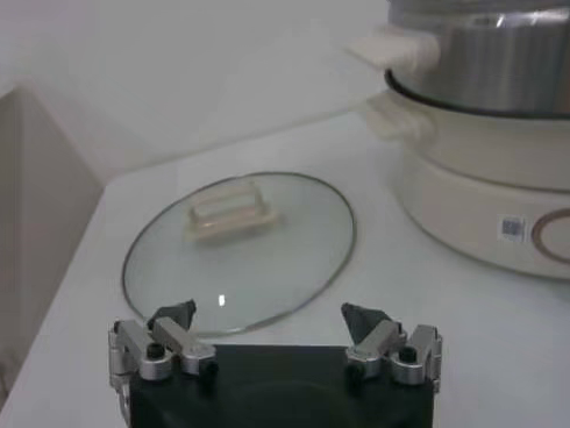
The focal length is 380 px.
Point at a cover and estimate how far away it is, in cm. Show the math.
Position in the image: (266, 262)
Endpoints: (128, 305), (348, 203)
Size in the image = sqrt((348 - 128)^2 + (305 - 203)^2) = 242 px
Real size ≈ 27.9 cm
Depth = focal length * real size / size in the image = 380 * 27.9 / 242 = 43.8 cm
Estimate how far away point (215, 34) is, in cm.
59.2
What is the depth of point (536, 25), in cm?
21.2
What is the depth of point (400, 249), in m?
0.39
